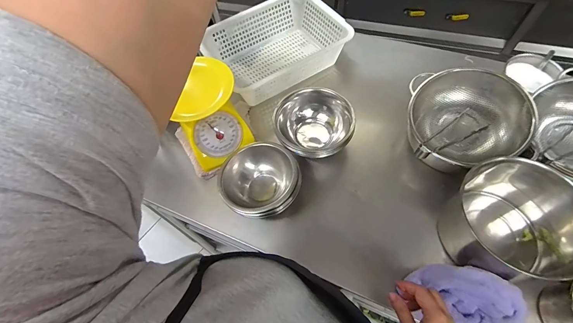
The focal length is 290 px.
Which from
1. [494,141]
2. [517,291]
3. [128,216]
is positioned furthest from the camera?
[494,141]

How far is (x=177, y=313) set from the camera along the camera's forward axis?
0.622 feet

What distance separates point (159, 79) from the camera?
4.96 inches

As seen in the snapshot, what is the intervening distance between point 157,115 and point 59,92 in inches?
1.52

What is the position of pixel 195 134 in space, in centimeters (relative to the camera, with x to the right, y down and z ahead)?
(-20.1, -6.1, 63.6)

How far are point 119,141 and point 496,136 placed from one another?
0.685 meters

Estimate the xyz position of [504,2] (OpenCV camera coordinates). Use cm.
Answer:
(91.8, -67.1, 120.8)

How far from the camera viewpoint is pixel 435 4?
4.325ft

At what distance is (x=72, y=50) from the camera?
0.104 metres

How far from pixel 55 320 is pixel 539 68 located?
920mm

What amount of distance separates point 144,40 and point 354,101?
73.3 centimetres

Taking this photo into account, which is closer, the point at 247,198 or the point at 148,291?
the point at 148,291

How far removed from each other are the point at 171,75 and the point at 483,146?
659mm

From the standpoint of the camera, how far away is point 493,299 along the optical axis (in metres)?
0.443

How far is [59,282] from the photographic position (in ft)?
0.370

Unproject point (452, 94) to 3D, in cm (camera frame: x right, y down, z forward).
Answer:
(36.6, -14.8, 63.1)

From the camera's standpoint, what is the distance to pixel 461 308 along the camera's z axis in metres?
0.483

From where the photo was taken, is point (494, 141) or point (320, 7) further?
point (320, 7)

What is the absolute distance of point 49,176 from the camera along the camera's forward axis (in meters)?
0.107

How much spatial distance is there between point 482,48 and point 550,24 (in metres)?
0.279

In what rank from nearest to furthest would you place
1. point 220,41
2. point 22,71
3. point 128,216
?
point 22,71 < point 128,216 < point 220,41

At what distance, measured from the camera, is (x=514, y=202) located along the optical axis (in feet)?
1.649

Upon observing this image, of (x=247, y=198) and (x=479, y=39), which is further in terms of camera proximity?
(x=479, y=39)
